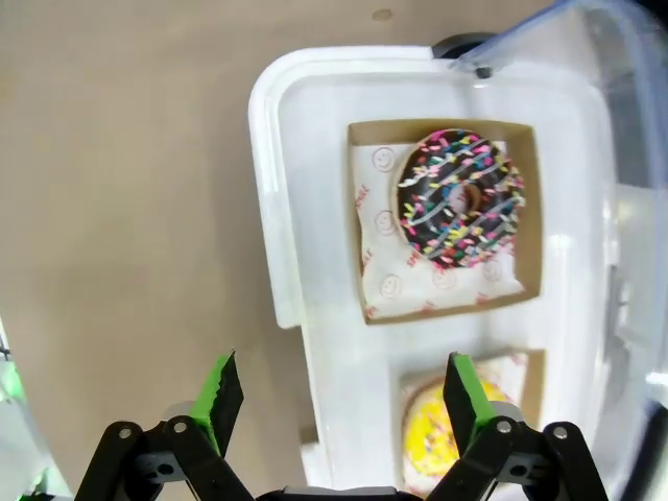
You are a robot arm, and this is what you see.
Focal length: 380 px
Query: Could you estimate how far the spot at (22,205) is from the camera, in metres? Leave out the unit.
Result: 0.224
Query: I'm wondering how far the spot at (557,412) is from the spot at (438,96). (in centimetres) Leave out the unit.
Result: 32.3
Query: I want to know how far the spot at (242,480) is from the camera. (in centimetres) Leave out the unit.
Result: 28.2
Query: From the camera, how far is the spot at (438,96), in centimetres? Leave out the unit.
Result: 25.0
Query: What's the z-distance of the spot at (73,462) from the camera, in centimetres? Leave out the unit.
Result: 25.9
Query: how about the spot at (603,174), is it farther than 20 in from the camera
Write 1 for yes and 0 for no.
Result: 0
